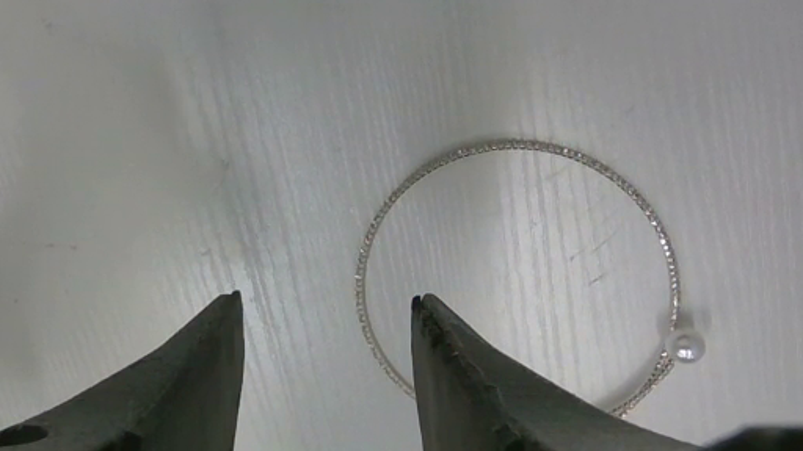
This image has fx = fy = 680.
If the camera swivels sideways, in which direction, left or right, is the small pearl @ 684,345 lost before it is ever centred?
Left
After mirroring the image left-to-right, on which side of the gripper, right or left, would the small pearl @ 684,345 sit?
Left
